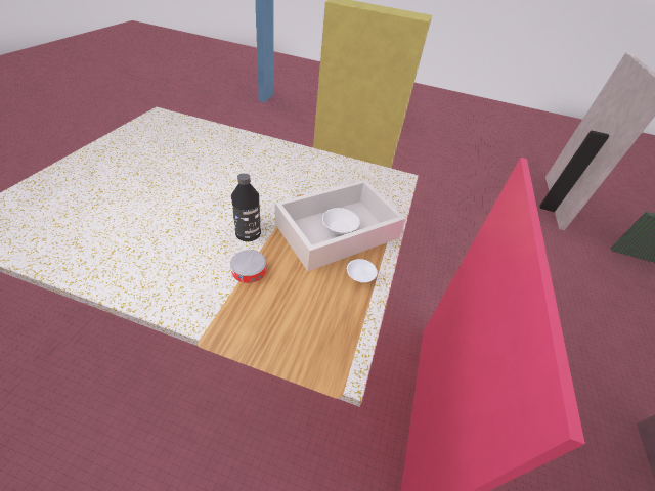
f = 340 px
Input: For this image, determine the depth of the bowl at [361, 270].
(1) 581cm
(2) 310cm
(3) 89cm
(4) 166cm
Output: 3
Input: camera to the spot at [396, 232] distance pls
(1) 158cm
(2) 97cm
(3) 259cm
Output: 2
Input: At what distance from the camera does the spot at [284, 234] appear?
(1) 48cm
(2) 95cm
(3) 189cm
Output: 2
Input: Is distance camera to the bottle at [246, 210] smaller than 50cm?
(1) Yes
(2) No
Output: 2
Input: Compare the spot at [136, 437] with the can at [248, 266]: which one is closer to the camera?
(1) the spot at [136, 437]
(2) the can at [248, 266]
Output: 2
Input: At what distance from the camera does the spot at [341, 243] appear?
(1) 130cm
(2) 87cm
Output: 2
Input: Report the point-to-point distance between the bottle at [246, 210] and the bowl at [361, 270].
(1) 33cm
(2) 15cm
Output: 1
